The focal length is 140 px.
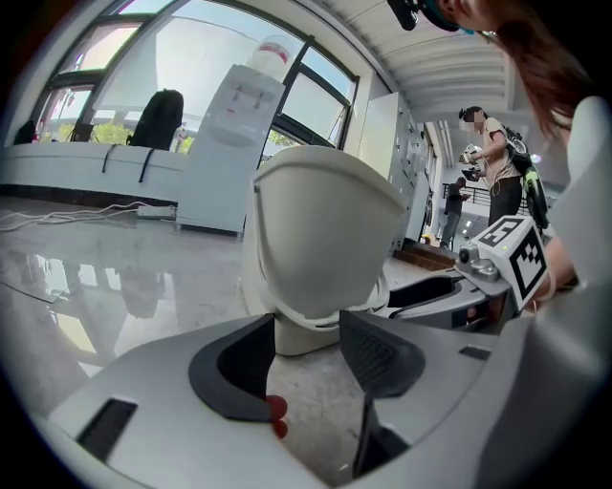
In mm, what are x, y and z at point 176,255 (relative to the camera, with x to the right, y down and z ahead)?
(-329, 33, 288)

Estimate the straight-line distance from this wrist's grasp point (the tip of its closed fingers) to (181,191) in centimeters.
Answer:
68.0

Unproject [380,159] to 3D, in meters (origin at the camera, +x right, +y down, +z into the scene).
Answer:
(0.700, -0.811, 1.198)

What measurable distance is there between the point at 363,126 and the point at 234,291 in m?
1.988

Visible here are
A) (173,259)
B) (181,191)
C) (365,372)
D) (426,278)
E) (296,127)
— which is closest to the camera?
(365,372)

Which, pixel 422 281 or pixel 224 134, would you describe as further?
pixel 224 134

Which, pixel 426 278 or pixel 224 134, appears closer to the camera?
pixel 426 278

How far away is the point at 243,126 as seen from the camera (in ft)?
1.694

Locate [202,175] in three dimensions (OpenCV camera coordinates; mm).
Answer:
(-435, -279, 487)

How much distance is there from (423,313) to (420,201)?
2.295 meters

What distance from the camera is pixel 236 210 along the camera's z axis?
608 millimetres

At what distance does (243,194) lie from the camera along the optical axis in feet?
1.992

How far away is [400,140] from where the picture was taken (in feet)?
3.705

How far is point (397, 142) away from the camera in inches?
43.69

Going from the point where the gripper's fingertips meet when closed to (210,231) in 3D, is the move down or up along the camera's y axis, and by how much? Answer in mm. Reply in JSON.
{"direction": "up", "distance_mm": 104}

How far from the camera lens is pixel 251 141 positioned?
0.556 m

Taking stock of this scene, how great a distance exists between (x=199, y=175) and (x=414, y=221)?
229.2 cm

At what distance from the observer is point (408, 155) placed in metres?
1.289

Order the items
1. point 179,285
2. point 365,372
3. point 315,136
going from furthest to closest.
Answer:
1. point 315,136
2. point 179,285
3. point 365,372

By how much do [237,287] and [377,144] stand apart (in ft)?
5.507

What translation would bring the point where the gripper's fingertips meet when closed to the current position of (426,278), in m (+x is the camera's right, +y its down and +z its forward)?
(0.156, -0.004, 0.052)

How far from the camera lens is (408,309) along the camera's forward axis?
12.3cm

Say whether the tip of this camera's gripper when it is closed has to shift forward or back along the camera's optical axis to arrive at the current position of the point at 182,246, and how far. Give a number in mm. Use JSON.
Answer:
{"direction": "forward", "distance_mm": 239}

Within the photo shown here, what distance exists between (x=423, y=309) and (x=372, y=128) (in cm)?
185.0

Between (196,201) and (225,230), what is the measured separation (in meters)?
0.184

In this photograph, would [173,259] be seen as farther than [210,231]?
No

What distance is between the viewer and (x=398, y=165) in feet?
3.929
